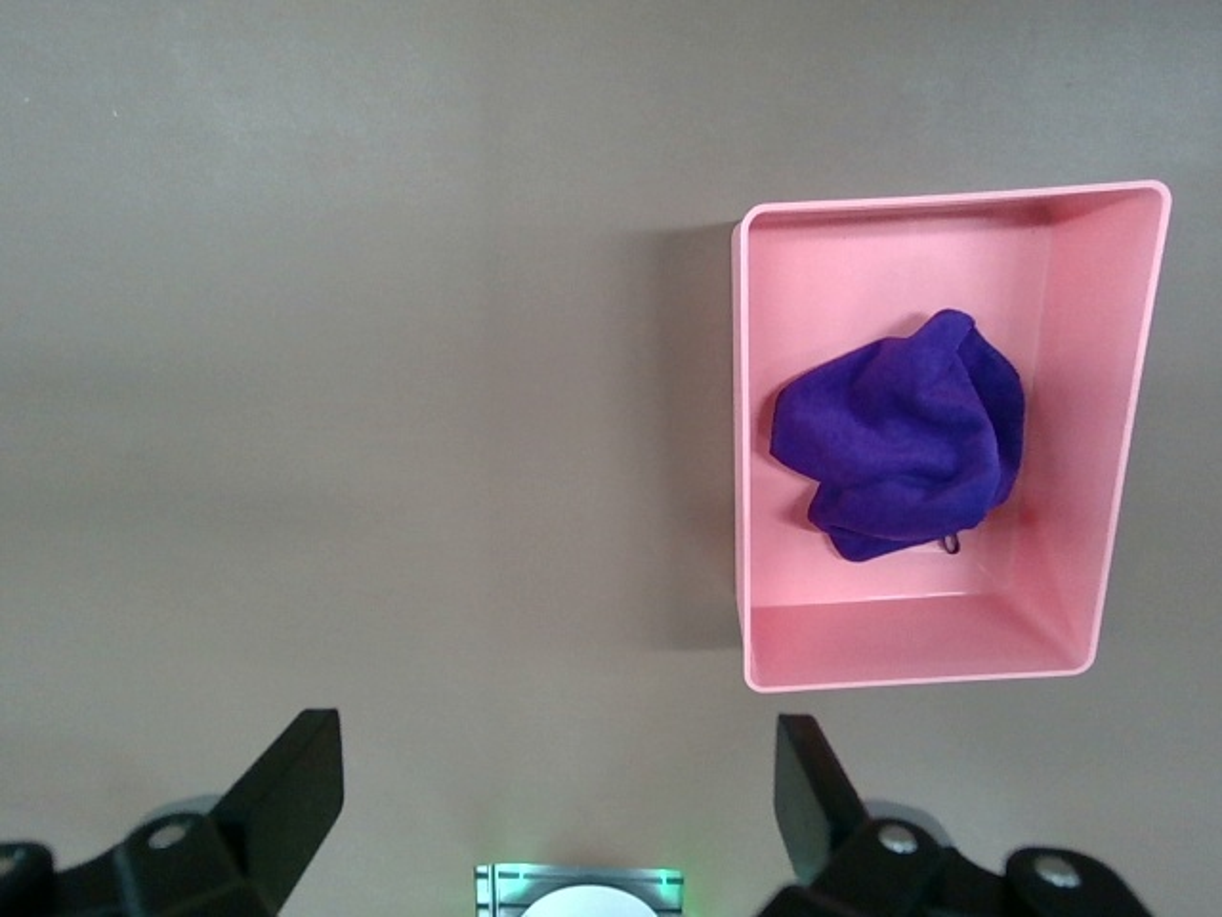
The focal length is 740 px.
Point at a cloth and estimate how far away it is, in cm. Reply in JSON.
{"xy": [898, 434], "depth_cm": 51.1}
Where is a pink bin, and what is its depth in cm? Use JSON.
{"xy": [917, 650], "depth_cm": 53.5}
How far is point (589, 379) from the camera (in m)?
0.541
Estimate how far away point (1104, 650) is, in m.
0.608
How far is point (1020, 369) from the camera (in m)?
0.535
